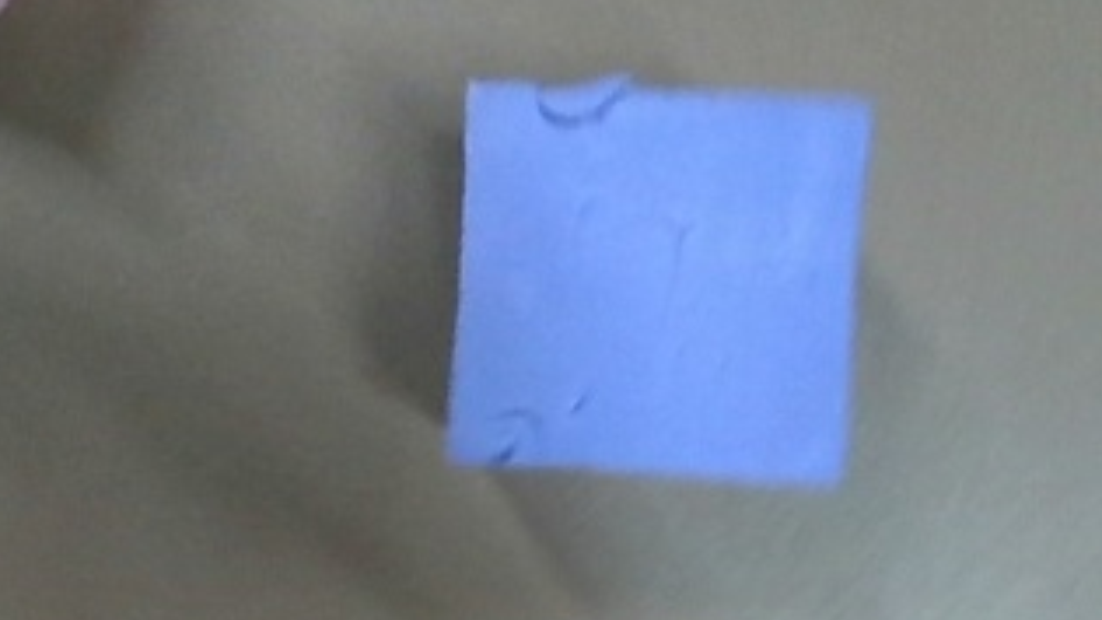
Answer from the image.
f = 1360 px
I'm about to grab the blue foam cube at [662, 236]. How wide is it?
2.4 inches

Looking at this photo, what's the depth of the blue foam cube at [662, 236]?
8.2 inches

